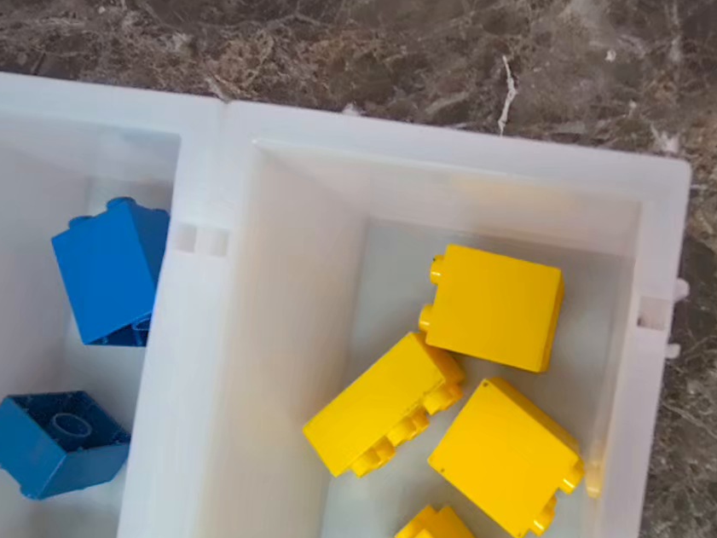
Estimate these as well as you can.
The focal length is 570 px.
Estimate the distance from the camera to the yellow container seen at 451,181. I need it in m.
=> 0.153 m or so.
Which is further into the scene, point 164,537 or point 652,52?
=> I'd go with point 652,52.
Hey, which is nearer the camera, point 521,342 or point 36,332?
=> point 521,342
